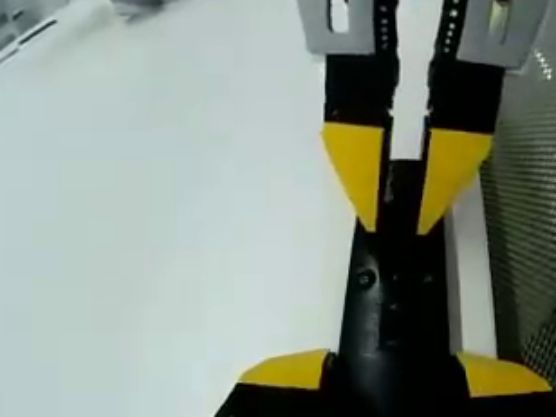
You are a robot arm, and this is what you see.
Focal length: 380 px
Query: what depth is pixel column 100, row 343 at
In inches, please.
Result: Roughly 6.5 inches.
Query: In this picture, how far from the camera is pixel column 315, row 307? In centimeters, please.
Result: Roughly 15.4 centimeters.
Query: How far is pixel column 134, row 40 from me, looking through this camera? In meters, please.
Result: Roughly 0.446 meters.
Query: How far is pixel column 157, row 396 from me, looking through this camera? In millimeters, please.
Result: Roughly 142 millimeters.
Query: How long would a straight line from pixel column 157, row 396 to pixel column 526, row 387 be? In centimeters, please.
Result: Roughly 13.5 centimeters.
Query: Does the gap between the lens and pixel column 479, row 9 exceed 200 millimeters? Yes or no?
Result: No.
